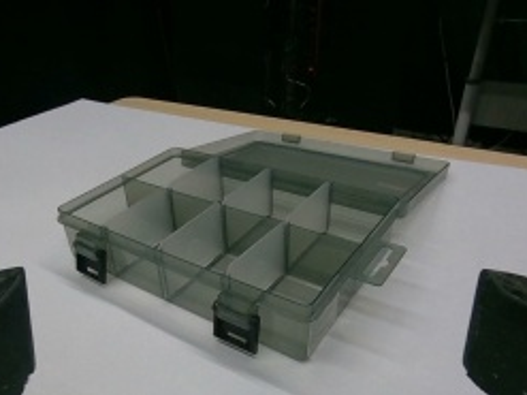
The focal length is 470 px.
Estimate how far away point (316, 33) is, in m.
1.750
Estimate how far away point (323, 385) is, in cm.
23.3
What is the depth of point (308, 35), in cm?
177.5
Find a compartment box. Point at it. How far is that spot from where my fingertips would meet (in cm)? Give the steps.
Where the fingertips would meet: at (242, 282), depth ≈ 11.2 cm
Compartment box: at (240, 227), depth ≈ 31.1 cm
Ahead = object depth - fingertip depth = 31.1 - 11.2 = 19.9 cm
Right of the fingertips ≈ 1.4 cm
Down from the fingertips ≈ -2.5 cm
Straight-line distance = √(ahead² + right² + down²) = √(19.9² + 1.4² + (-2.5)²) = 20.1 cm
